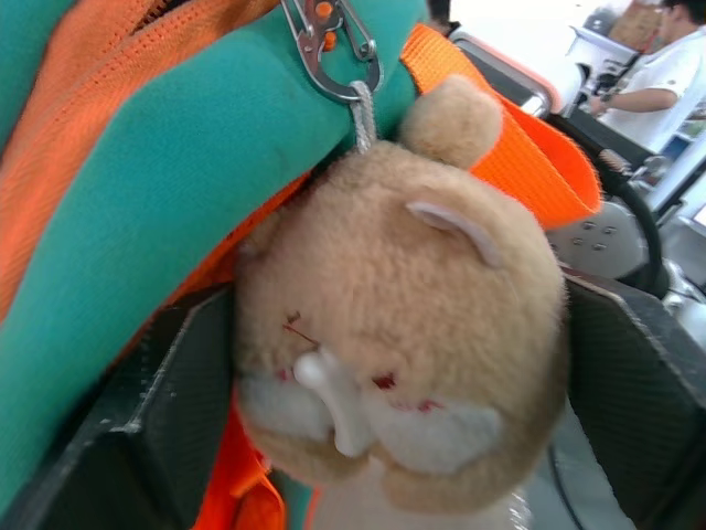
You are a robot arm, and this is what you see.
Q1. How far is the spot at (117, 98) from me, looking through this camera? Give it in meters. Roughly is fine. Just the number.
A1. 0.08

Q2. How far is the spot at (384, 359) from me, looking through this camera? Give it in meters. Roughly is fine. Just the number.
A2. 0.08

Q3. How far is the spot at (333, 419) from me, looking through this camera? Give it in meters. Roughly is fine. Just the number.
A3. 0.08

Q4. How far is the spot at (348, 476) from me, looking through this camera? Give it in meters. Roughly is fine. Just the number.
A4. 0.09

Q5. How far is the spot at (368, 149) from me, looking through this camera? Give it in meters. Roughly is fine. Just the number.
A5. 0.08

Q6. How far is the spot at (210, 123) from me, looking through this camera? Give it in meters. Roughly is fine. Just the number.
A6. 0.07

